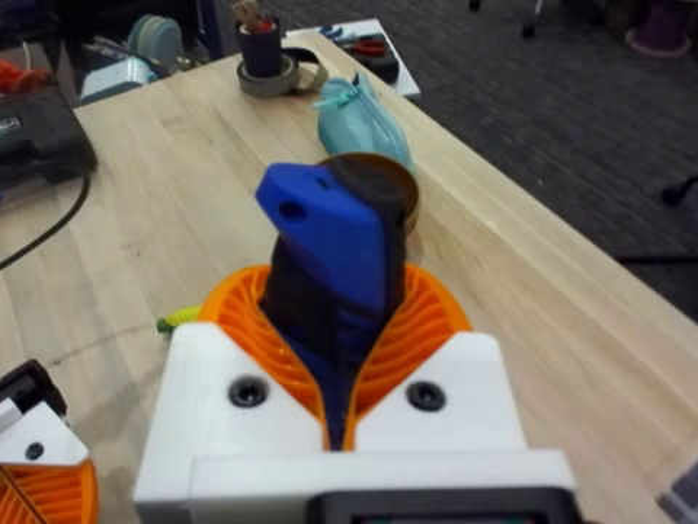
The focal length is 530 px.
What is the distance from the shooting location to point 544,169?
2156 mm

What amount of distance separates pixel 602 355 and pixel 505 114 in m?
2.043

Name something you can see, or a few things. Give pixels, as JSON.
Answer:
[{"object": "screwdriver", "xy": [336, 248]}]

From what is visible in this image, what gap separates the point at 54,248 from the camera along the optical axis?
66.4 cm

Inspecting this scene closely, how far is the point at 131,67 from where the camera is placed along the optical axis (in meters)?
0.964

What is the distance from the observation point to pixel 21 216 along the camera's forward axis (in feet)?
2.305

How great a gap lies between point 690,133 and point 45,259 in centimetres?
258.0

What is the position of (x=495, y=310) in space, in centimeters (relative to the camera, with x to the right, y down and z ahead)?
(16.9, 5.7, 63.1)

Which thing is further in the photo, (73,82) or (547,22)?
(547,22)

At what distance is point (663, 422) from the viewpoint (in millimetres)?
540

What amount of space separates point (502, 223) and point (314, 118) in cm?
35.7

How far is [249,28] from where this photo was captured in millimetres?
812

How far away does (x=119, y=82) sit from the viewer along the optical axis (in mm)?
940

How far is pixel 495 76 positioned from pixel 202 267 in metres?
2.403

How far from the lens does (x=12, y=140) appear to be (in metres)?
0.715

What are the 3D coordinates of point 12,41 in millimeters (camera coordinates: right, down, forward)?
(-1423, -933, 2164)

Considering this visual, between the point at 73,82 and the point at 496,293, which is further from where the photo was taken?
the point at 73,82

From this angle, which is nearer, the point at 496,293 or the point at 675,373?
the point at 675,373
